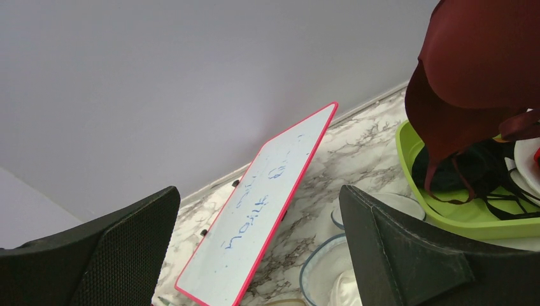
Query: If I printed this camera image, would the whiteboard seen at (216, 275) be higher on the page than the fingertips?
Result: No
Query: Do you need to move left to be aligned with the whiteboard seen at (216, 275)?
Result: Yes
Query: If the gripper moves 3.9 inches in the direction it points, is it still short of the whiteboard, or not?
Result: No
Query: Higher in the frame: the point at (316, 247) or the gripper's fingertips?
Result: The gripper's fingertips
